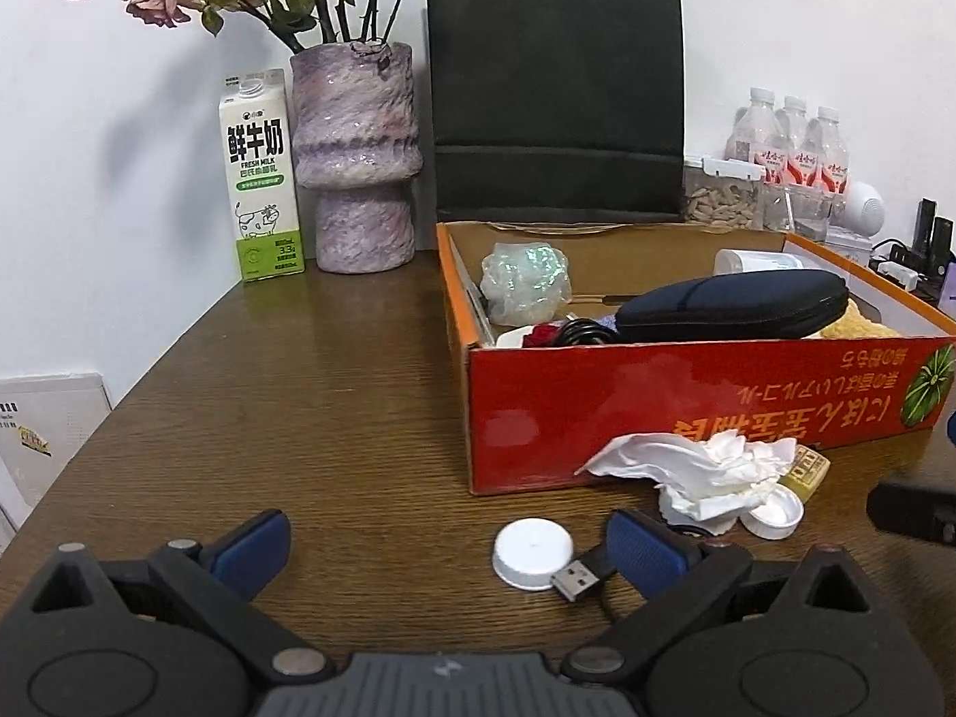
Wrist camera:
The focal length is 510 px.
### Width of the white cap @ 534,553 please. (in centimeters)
2.8 centimeters

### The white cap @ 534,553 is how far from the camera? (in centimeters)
17.7 centimeters

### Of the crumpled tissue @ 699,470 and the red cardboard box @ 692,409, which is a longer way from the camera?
The red cardboard box

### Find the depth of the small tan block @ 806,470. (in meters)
0.198 meters

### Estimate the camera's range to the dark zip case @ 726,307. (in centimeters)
20.9 centimeters

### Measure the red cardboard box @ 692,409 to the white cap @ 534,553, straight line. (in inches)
3.6 inches

